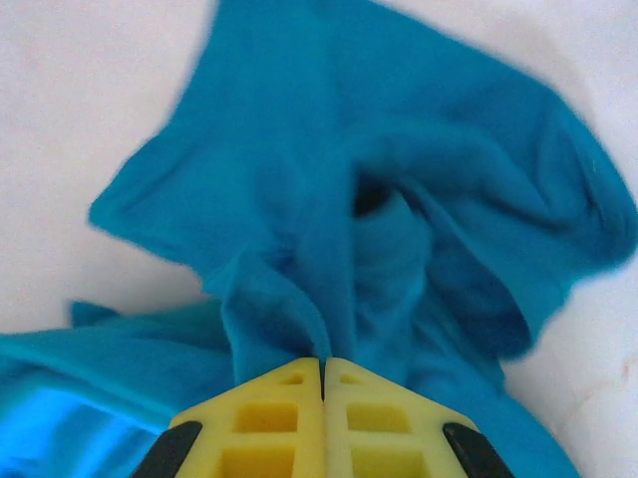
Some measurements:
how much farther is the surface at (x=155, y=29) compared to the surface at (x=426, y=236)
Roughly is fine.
4 cm
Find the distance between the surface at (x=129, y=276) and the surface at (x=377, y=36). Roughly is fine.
20 cm
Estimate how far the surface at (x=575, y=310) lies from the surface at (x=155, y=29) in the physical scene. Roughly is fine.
27 cm
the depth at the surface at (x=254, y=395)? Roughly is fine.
7 cm
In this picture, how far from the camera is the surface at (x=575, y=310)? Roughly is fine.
19 cm
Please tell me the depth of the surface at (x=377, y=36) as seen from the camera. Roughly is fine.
19 cm
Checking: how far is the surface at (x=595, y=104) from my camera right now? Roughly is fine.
18 cm
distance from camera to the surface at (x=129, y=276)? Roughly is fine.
25 cm
